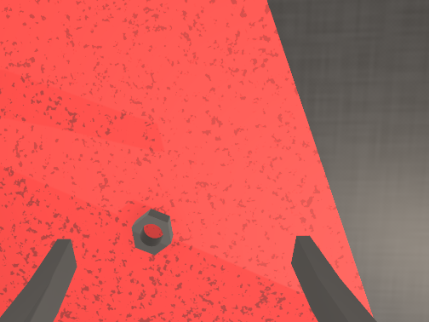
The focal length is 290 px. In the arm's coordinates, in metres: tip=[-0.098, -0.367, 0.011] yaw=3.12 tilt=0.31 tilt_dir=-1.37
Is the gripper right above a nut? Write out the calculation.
Nut: at (149, 241)
Going straight down, the gripper lands at: (191, 196)
Gap right in the image ≈ -0.030 m
Gap up in the image ≈ -0.032 m
Image right, in the arm's axes = (cos(yaw), sin(yaw)) = (cos(3.12), sin(3.12)) = (-1.000, 0.022)
Image up, in the arm's axes = (-sin(yaw), cos(yaw)) = (-0.022, -1.000)
Move = gap right * image right + gap up * image up = -0.030 * (-1.000, 0.022) + (-0.032) * (-0.022, -1.000) = (0.031, 0.031) m
Goal = tip + move = (-0.098, -0.367) + (0.031, 0.031) = (-0.067, -0.336) m
Distance to move = sqrt(0.031^2 + 0.031^2) = 0.044 m
Lined up (within 0.02 m)? 0.044 >= 0.02, so no
